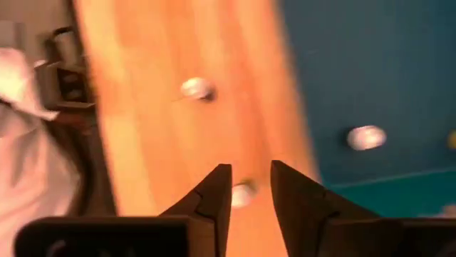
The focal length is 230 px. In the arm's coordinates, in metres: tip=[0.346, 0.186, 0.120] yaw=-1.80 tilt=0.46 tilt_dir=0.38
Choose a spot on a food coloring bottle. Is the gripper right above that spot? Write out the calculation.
Food coloring bottle: pixel (242, 193)
Where the gripper would land: (274, 150)
Error right in the picture ≈ -0.029 m
Error up in the picture ≈ -0.041 m
Picture right, in the arm's axes = (cos(yaw), sin(yaw)) = (cos(-1.80), sin(-1.80)) = (-0.227, -0.974)
Picture up, in the arm's axes = (-sin(yaw), cos(yaw)) = (0.974, -0.227)
Move = error right · picture right + error up · picture up = -0.029 · (-0.227, -0.974) + (-0.041) · (0.974, -0.227) = (-0.033, 0.038) m
Goal = tip + move = (0.346, 0.186) + (-0.033, 0.038) = (0.313, 0.224) m
Distance to move = √((-0.033)² + 0.038²) = 0.050 m
Lined up (within 0.02 m)? 0.050 ≥ 0.02, so no
